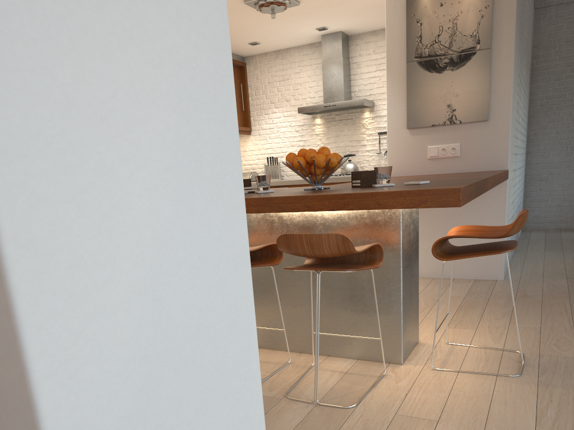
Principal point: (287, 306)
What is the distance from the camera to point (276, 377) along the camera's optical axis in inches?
99.8

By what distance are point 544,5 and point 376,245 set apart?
6.05m

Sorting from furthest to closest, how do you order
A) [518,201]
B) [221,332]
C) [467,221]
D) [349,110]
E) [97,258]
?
[349,110], [518,201], [467,221], [221,332], [97,258]

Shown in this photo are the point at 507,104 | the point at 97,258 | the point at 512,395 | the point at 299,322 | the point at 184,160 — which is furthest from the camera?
the point at 507,104

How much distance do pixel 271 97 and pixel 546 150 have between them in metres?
4.06

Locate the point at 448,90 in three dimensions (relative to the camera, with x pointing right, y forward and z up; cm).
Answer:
(131, 399, 176)

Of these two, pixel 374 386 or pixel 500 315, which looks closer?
pixel 374 386

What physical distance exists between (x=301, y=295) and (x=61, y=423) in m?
2.23

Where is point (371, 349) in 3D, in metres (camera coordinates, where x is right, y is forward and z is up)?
(0.46, 2.63, -0.23)

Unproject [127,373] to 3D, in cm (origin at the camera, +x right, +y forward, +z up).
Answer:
(-20, 62, -9)

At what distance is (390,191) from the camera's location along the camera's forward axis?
1964 millimetres

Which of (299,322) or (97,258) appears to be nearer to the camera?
(97,258)

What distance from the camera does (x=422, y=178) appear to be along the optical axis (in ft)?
10.6

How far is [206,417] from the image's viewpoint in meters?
0.78

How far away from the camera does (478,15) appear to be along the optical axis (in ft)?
12.3

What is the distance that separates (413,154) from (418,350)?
2.21 m

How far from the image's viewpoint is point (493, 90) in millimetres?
3859

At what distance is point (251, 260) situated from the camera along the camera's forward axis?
2.59 m

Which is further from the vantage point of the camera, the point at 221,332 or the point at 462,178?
the point at 462,178

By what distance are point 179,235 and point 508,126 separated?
3.94 metres

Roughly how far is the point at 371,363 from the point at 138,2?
2.23 m

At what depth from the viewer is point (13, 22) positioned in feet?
1.53

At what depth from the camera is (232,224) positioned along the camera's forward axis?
0.81 meters
